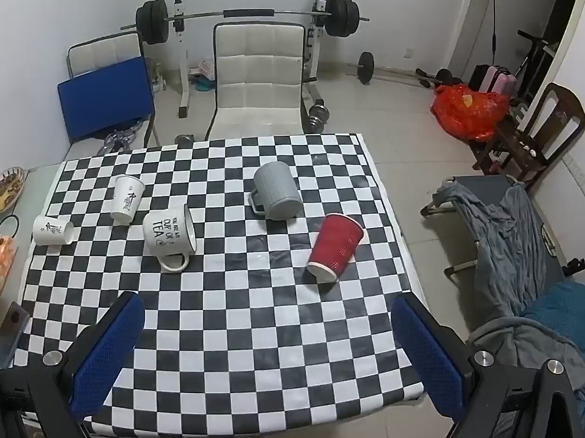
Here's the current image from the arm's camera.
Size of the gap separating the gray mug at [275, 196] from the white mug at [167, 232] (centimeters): 13.5 centimetres
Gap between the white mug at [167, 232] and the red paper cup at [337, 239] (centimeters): 20.6 centimetres
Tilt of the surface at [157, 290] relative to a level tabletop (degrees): 0 degrees
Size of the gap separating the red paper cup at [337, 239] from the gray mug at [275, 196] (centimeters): 5.8 centimetres
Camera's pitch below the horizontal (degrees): 55 degrees
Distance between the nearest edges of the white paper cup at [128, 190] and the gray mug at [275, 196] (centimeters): 24.1 centimetres
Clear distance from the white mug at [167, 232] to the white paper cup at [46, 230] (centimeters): 21.6 centimetres
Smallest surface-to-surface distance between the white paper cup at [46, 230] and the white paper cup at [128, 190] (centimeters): 11.0 centimetres
